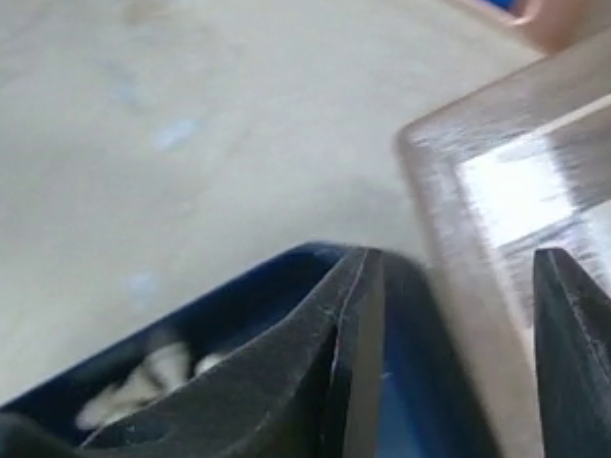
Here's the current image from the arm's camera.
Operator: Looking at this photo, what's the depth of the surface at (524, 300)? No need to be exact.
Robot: 29cm
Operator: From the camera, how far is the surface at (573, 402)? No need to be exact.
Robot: 9cm
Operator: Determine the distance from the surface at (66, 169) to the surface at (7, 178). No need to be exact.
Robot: 4cm
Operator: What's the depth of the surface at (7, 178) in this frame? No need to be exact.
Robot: 45cm
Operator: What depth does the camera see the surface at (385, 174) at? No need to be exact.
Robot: 35cm
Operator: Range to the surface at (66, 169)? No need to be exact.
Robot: 43cm
